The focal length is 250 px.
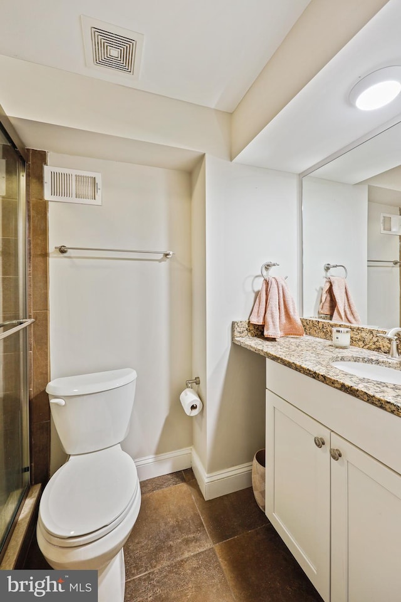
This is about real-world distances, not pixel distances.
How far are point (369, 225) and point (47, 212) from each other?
1.76m

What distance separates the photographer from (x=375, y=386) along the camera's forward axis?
2.46 ft

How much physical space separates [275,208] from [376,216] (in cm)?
57

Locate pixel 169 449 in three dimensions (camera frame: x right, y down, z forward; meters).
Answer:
(-0.21, 1.01, 1.68)

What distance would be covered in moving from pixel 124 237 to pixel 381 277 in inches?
56.7

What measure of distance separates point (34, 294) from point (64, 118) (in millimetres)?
906

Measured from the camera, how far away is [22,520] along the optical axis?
1172 millimetres

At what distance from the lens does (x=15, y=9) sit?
93cm

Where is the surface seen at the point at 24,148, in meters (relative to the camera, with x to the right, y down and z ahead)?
(-0.98, -0.85, 1.37)

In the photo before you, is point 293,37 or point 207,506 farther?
point 207,506

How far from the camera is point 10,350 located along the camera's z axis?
1.21 m

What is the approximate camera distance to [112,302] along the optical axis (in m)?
1.54

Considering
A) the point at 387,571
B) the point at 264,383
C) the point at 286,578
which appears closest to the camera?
the point at 387,571

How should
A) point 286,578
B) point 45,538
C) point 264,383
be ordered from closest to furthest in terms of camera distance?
point 45,538 → point 286,578 → point 264,383

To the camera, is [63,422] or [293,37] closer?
[293,37]

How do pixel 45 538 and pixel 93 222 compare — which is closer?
pixel 45 538

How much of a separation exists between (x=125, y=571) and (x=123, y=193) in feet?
6.31

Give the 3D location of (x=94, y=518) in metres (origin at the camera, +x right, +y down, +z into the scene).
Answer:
(-0.38, 0.78, 0.89)

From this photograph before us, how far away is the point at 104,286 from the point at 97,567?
1228 millimetres

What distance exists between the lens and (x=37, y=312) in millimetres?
1394

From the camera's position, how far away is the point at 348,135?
1.26m

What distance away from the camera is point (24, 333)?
1.35 metres

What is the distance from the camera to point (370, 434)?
698mm
